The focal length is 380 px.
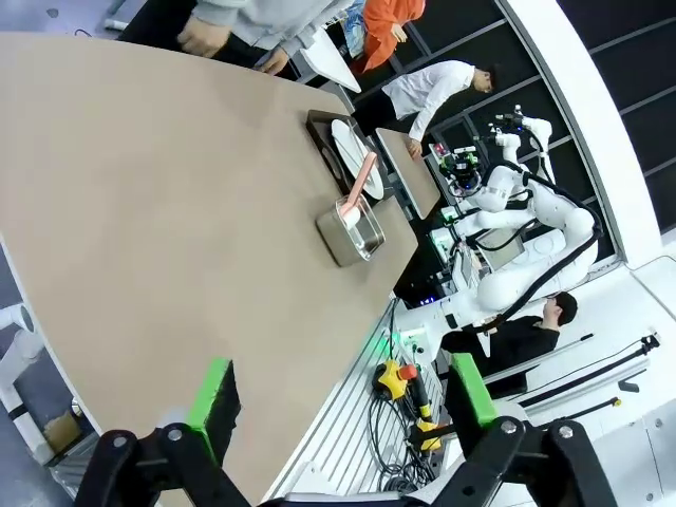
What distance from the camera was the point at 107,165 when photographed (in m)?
0.354

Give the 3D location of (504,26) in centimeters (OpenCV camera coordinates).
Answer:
(202.8, -280.4, 373.0)

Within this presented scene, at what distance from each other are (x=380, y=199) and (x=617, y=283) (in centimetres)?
453.0

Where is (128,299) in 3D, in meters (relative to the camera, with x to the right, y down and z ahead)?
(-0.196, 0.038, 0.324)

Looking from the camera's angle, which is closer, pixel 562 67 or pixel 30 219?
pixel 30 219

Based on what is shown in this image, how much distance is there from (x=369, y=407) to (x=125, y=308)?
0.701 m

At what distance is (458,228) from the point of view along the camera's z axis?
226.7 cm

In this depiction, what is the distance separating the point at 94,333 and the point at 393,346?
37.50 inches

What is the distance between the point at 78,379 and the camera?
0.816 ft

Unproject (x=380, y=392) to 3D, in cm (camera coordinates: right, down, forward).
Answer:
(11.3, 33.7, 92.9)

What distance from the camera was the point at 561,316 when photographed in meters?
2.353

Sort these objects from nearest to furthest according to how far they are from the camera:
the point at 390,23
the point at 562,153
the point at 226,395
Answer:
1. the point at 226,395
2. the point at 390,23
3. the point at 562,153

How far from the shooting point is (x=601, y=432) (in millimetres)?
2233

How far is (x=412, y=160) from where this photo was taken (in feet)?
8.665

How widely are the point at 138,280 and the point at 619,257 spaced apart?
576.1 cm

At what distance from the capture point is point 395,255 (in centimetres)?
103.8

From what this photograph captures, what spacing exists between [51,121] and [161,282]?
0.694 feet

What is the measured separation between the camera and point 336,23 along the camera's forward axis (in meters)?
1.853

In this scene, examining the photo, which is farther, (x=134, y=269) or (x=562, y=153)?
(x=562, y=153)

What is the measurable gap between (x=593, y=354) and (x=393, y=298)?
3102 mm

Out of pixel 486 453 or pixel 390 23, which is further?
pixel 390 23

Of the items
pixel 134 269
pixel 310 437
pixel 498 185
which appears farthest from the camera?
pixel 498 185

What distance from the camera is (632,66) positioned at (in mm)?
3233
